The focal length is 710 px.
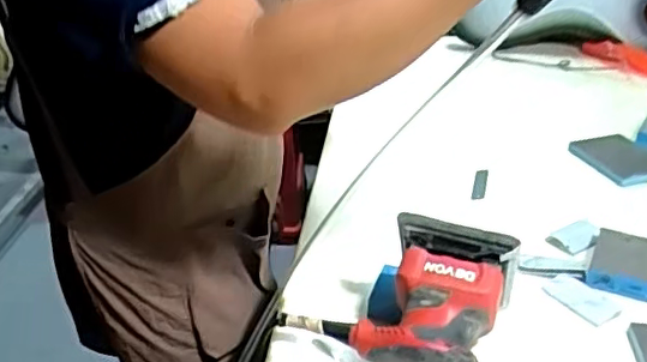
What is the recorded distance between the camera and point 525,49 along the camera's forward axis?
4.389ft

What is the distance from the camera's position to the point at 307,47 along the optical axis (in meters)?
0.46

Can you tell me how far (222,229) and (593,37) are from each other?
905mm

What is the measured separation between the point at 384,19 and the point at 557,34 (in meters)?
0.93

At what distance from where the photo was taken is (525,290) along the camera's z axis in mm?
770

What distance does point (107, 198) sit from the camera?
707 mm

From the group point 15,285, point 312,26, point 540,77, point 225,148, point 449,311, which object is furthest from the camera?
point 15,285

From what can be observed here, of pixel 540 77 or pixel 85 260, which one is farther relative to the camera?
pixel 540 77

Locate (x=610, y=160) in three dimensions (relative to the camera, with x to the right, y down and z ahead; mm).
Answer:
(416, -30, 1033)

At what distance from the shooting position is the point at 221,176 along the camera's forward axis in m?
0.76

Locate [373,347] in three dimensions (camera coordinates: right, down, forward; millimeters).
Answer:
(45, 149, 632)

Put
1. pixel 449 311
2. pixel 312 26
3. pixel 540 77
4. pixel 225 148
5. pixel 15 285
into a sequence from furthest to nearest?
pixel 15 285 → pixel 540 77 → pixel 225 148 → pixel 449 311 → pixel 312 26

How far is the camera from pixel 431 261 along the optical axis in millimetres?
641

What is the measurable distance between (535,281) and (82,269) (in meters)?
0.50

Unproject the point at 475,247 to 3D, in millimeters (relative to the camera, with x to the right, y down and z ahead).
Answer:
(135, 59, 628)

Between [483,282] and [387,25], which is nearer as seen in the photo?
[387,25]

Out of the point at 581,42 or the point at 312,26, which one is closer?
the point at 312,26

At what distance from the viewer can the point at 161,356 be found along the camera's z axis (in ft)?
2.66

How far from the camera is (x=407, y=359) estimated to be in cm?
60.8

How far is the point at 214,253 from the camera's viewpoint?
30.47 inches

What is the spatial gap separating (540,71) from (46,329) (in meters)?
1.53

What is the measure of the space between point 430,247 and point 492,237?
57mm

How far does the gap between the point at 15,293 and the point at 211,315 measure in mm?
1407
